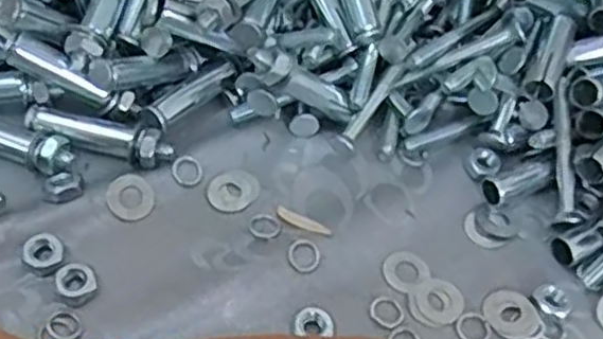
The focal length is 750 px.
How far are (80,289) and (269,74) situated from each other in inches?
3.93

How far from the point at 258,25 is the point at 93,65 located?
0.205 feet

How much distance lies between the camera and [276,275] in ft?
0.839

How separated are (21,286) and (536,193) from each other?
192 millimetres

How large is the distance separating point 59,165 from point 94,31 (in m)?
0.051

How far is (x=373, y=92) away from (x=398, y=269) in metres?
0.071

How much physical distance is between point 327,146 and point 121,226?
87 mm

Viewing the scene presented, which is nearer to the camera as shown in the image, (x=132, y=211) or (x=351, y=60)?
(x=132, y=211)

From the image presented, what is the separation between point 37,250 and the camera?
0.246 metres

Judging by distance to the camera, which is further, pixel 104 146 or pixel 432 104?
pixel 432 104

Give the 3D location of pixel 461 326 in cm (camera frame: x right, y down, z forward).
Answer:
(5.4, 5.3, 25.5)

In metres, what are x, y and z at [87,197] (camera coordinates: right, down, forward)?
(-0.076, 0.010, 0.261)

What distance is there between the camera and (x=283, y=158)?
0.289 meters

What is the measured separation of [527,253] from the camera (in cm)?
27.8

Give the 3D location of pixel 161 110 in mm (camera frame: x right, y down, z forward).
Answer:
(-53, -22, 277)

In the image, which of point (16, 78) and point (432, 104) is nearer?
point (16, 78)

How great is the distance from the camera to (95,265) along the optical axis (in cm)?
24.8

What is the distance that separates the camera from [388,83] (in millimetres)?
296

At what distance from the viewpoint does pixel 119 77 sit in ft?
0.892

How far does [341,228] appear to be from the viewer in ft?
0.882

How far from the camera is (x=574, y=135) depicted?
28.6 centimetres
